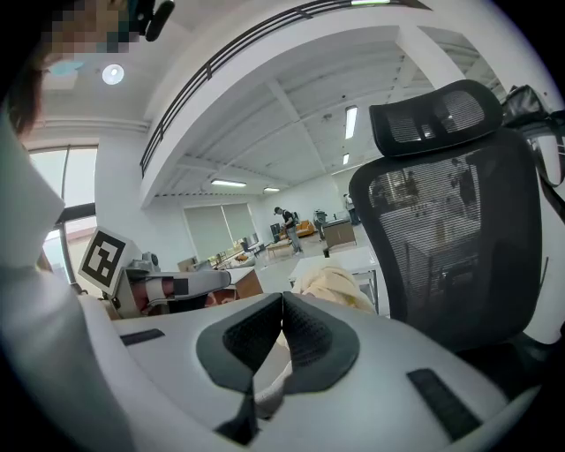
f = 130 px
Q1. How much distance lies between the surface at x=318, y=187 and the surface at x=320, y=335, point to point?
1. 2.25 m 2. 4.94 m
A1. 2

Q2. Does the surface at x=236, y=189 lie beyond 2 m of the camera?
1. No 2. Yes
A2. 2

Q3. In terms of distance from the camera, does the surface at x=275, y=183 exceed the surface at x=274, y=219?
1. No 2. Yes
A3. 1

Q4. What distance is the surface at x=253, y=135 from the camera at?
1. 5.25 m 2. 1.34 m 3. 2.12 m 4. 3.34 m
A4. 3

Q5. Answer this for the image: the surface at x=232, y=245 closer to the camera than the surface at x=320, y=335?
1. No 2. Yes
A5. 1

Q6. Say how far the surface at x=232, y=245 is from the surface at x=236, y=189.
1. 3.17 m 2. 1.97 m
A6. 2

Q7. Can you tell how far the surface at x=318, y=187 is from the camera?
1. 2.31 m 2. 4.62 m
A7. 2

